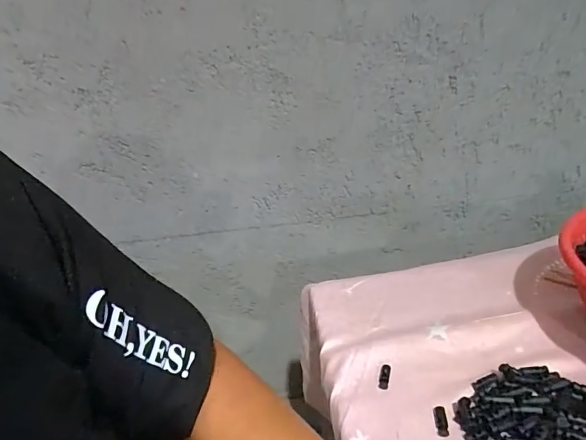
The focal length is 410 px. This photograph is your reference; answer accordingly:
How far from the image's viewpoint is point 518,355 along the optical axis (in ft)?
1.350

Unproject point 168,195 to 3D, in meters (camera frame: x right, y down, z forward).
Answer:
(-0.231, -0.046, 0.766)

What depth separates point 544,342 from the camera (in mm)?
422

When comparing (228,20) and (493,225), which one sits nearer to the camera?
(228,20)

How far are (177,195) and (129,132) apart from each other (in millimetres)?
136

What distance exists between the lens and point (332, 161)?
0.754 meters

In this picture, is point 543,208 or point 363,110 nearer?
point 363,110

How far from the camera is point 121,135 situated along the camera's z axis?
27.97 inches

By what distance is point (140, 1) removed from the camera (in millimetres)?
606

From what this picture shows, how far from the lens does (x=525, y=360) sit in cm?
40.5

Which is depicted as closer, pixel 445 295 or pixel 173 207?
pixel 445 295

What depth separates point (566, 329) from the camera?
0.435 m

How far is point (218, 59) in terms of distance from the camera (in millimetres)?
660

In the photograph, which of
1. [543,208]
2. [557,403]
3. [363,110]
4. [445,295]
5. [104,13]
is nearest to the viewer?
[557,403]

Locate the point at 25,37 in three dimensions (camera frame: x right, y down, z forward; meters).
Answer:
(-0.402, -0.274, 0.622)

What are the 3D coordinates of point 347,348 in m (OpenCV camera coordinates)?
(0.058, 0.139, 0.440)

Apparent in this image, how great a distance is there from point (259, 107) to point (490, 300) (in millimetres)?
464

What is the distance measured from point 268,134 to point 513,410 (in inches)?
21.36

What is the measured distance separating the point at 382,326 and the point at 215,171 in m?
0.429

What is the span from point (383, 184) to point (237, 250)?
0.321 metres

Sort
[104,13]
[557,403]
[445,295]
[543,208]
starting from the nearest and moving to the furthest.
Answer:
[557,403]
[445,295]
[104,13]
[543,208]

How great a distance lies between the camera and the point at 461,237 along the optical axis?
840mm

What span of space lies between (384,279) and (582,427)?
261 mm
